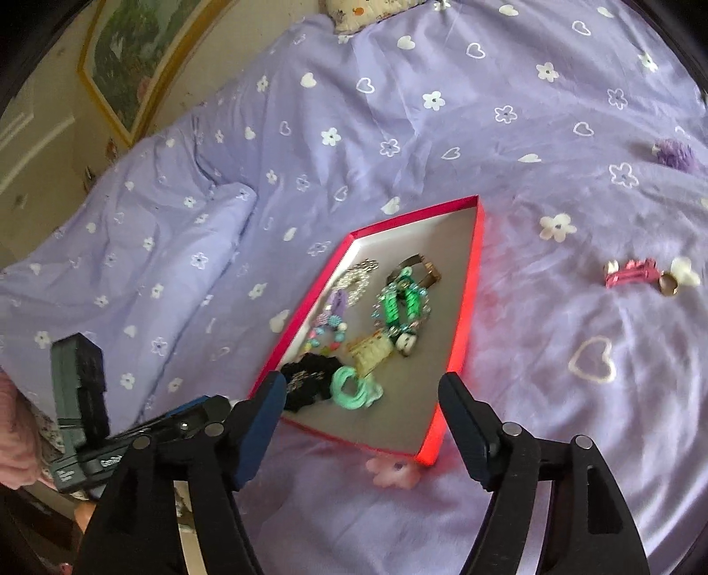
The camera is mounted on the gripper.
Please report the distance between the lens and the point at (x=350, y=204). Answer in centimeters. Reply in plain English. I'd estimate 50.4 cm.
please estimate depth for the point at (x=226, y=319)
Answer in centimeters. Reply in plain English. Estimated at 48.7 cm.
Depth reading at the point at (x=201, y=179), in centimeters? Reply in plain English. 77.4 cm.
